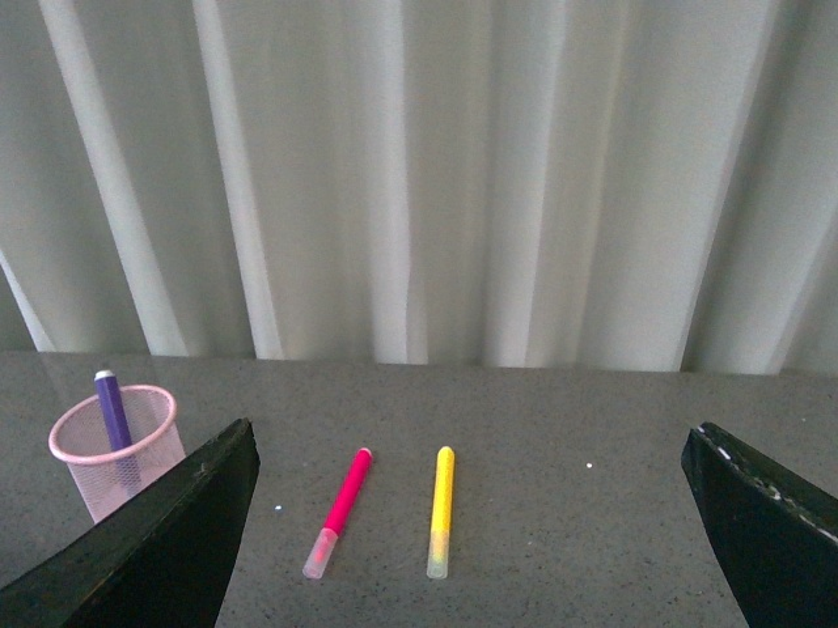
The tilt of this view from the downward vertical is 62 deg.
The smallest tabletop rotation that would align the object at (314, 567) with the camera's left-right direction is 76 deg.
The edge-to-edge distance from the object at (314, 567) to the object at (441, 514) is 62 millimetres.
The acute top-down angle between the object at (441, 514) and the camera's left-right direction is 84 deg.
